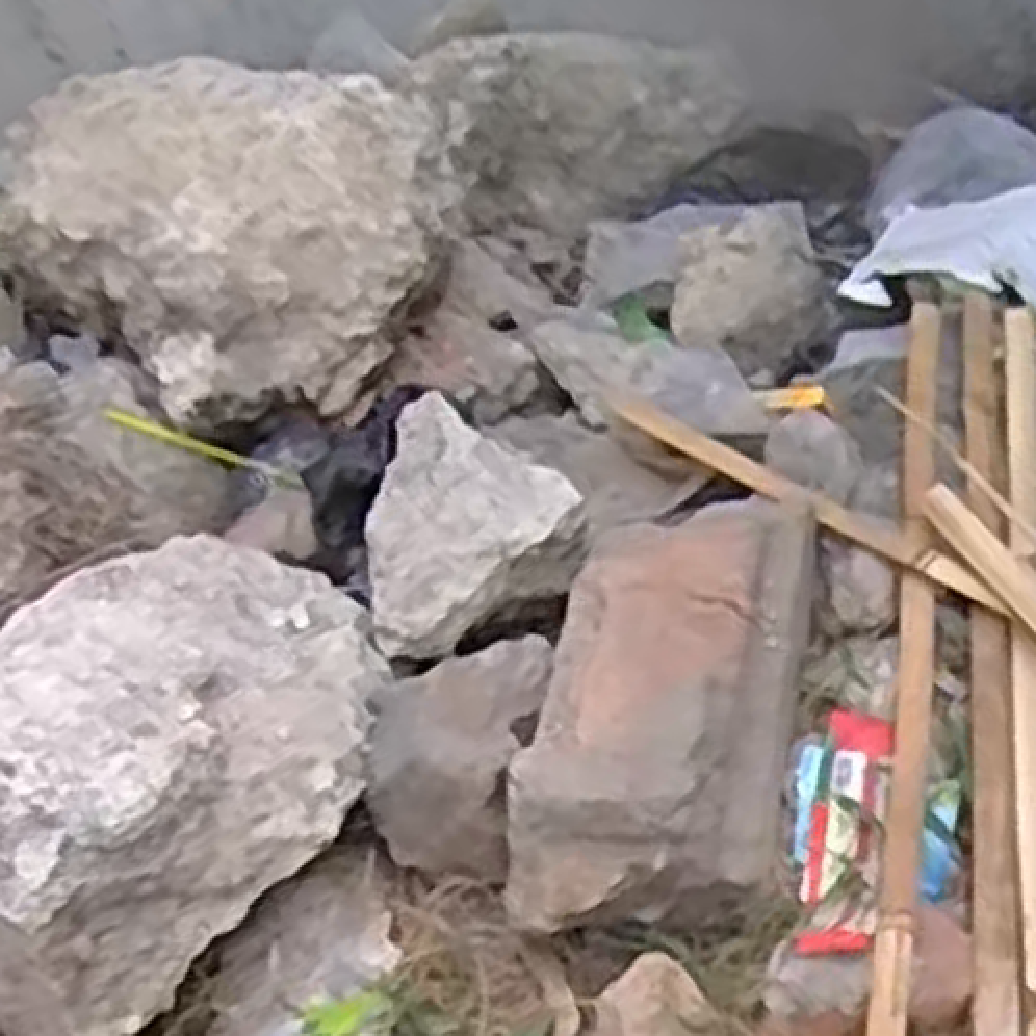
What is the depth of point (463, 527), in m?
1.10
